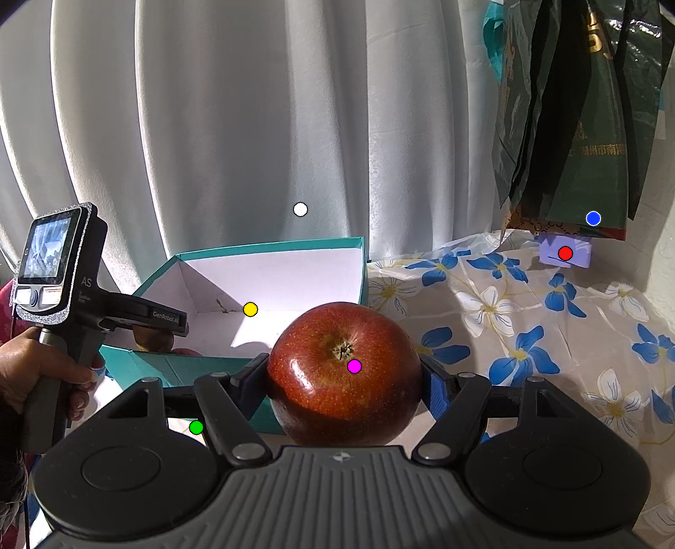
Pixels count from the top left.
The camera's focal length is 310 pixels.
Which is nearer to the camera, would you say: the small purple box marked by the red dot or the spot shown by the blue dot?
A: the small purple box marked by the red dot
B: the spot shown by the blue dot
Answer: B
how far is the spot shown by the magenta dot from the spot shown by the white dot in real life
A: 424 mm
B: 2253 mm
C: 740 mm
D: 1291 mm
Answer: A
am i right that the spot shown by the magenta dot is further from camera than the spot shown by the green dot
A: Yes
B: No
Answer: B
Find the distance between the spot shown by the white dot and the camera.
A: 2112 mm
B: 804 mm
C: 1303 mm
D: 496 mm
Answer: D
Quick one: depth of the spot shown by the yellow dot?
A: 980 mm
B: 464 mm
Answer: B
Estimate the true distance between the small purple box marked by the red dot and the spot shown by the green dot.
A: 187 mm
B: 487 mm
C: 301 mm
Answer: B
